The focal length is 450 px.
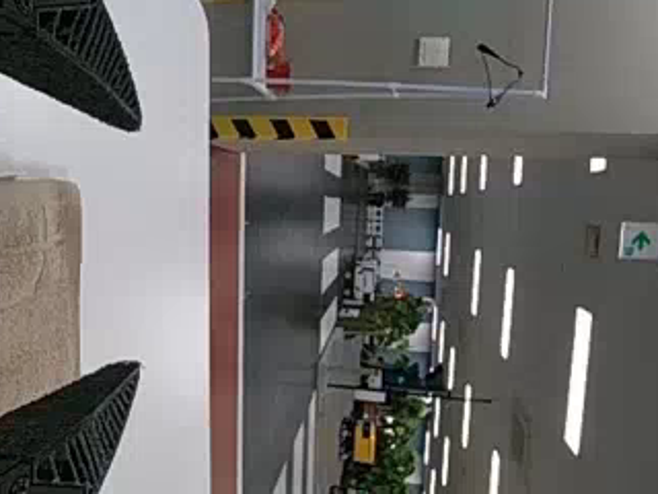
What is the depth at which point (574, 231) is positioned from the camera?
13.693 ft

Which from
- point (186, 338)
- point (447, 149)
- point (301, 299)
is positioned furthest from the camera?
point (301, 299)

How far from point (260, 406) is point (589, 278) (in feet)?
9.87

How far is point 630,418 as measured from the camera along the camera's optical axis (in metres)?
3.11

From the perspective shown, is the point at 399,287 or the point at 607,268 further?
the point at 399,287

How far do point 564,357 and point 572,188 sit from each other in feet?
5.31

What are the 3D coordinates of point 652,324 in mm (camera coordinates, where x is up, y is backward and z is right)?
(-498, -2896, 2089)

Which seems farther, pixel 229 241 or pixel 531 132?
pixel 229 241

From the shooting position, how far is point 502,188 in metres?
6.93

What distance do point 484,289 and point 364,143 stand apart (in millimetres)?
6222

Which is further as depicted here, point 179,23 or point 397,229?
point 397,229

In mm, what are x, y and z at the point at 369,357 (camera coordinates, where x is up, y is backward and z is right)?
(-2422, -9833, 877)

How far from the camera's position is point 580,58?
1856mm

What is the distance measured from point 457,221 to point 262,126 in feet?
24.06

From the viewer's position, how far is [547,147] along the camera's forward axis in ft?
7.43

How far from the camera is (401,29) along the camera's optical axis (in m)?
1.96

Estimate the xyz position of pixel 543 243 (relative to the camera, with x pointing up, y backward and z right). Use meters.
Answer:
(0.034, -5.033, 2.409)

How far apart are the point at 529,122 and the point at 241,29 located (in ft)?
4.42

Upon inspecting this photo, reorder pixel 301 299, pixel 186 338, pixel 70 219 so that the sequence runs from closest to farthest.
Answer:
pixel 70 219, pixel 186 338, pixel 301 299

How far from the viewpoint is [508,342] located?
6.18 m

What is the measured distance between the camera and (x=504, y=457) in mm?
6048

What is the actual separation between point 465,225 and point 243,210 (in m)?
6.62

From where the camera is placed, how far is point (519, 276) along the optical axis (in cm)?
584.4
